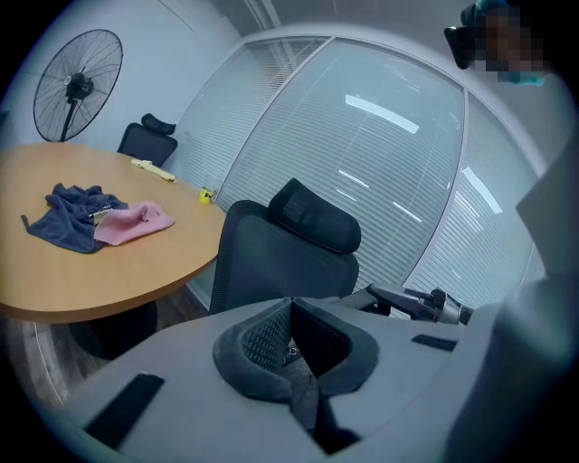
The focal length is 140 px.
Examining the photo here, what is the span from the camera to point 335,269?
50.0cm

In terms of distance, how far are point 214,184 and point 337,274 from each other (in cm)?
67.7

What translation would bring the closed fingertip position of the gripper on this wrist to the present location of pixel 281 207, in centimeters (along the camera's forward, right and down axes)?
(28.5, -3.2, -12.4)

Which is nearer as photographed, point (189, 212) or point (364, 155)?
point (189, 212)

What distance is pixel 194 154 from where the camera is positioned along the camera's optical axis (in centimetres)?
85.3

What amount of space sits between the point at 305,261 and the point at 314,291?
0.368 feet

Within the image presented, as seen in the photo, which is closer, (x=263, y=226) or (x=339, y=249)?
(x=263, y=226)

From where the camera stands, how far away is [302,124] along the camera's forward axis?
62.5 centimetres

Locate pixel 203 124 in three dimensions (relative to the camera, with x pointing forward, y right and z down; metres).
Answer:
(0.837, -0.715, -0.883)

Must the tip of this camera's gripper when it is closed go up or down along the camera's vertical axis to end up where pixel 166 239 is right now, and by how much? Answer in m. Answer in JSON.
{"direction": "up", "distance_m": 0.036}

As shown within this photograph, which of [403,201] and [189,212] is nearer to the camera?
[189,212]

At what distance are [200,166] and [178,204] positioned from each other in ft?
2.022

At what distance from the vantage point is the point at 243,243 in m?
0.358

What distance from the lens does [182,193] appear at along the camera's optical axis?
52.0 centimetres

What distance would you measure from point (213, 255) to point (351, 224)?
472 mm

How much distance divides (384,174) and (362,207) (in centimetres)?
19.9

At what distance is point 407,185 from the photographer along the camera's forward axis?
1.646ft

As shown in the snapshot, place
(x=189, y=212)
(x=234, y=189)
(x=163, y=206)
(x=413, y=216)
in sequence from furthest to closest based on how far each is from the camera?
(x=234, y=189), (x=413, y=216), (x=189, y=212), (x=163, y=206)

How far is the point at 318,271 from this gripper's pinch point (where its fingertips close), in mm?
381

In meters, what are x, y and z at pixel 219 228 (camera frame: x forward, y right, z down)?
(0.448, -0.248, -0.011)

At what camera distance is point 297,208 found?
0.433m

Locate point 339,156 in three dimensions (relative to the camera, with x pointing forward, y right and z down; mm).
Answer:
(587, 237, -358)

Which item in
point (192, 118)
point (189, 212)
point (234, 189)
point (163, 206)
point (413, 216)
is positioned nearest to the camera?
point (163, 206)

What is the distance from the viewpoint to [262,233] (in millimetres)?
397

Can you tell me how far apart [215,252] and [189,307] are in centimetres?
84.6

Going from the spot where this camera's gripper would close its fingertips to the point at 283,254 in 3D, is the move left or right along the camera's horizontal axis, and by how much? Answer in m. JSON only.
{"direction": "left", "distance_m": 0.028}

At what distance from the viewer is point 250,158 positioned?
0.715 m
